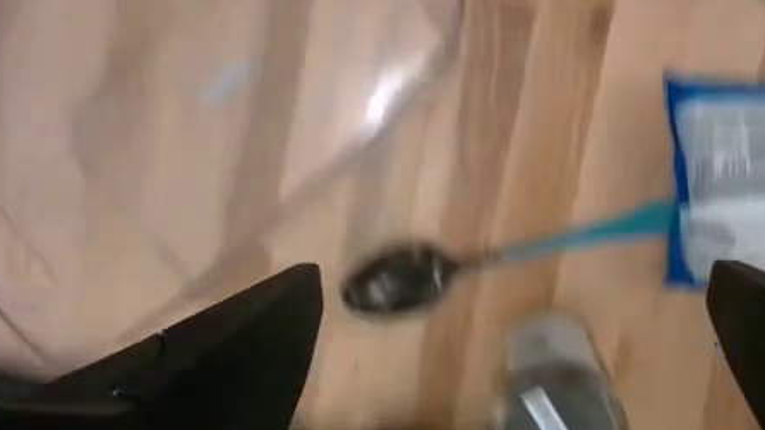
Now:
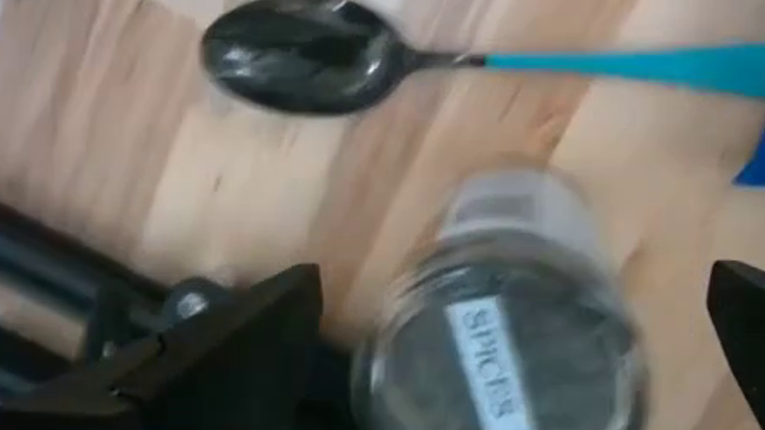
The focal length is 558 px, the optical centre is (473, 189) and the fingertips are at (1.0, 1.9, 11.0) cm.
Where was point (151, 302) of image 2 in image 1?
out of view
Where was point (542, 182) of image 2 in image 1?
[552, 318]
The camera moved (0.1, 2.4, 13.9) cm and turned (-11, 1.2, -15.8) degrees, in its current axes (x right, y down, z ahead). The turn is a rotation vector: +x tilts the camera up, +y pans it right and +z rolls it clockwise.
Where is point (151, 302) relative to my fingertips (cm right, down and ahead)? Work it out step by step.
Same point in image 1: out of view, so can't triangulate
Depth by eye ≈ 21.4 cm
Right of the camera ≈ -12.5 cm
Down from the camera ≈ 4.4 cm
Offset = (right, down, depth) − fingertips = (-12.5, 4.4, 21.4) − (1.0, 1.9, 11.0) = (-13.5, 2.5, 10.4) cm
Between the fingers? no
